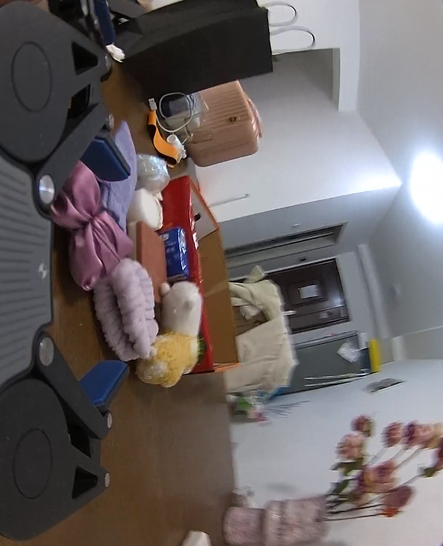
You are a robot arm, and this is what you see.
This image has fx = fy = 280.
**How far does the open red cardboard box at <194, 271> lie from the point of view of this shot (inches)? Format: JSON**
{"estimate_in": 16.1}

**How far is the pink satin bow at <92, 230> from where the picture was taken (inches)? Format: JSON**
{"estimate_in": 8.4}

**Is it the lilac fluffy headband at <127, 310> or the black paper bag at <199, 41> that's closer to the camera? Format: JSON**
{"estimate": "lilac fluffy headband"}

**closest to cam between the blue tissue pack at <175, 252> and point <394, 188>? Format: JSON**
{"estimate": "blue tissue pack at <175, 252>"}

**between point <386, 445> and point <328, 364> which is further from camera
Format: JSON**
{"estimate": "point <328, 364>"}

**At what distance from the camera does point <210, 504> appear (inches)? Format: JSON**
{"estimate_in": 15.8}

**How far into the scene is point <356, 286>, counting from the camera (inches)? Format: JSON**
{"estimate_in": 178.4}

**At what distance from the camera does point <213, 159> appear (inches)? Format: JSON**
{"estimate_in": 32.2}

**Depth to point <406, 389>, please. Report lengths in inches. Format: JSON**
{"estimate_in": 61.1}

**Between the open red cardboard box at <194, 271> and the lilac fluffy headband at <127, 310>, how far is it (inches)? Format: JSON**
{"estimate_in": 6.9}

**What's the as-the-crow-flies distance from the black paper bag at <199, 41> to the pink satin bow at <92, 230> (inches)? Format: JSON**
{"estimate_in": 19.5}

